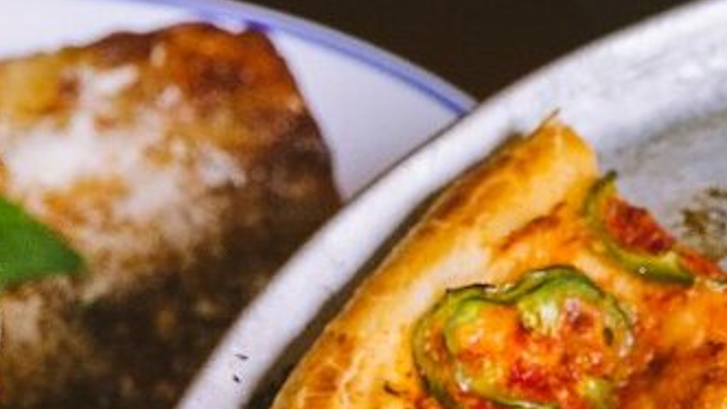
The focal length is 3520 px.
1. Would you say the green pepper ring near column 509, row 298 sits under 140 cm away from the camera? Return a boolean.
True
2. Tell me the distance from the viewpoint to point column 555, row 276. Round it.
Approx. 62 cm.
3. What distance is point column 708, row 254 from the camera at? Round it.
Approx. 64 cm.
4. Camera distance of point column 699, row 381? Round it.
Approx. 62 cm.
5. If I drew a straight line from point column 708, row 254 to the green pepper ring near column 509, row 298, how long would it be? Round it.
Approx. 5 cm.
6. Tell me how far into the scene point column 20, row 241 sits, measured from the camera. Round it.
Approx. 70 cm.
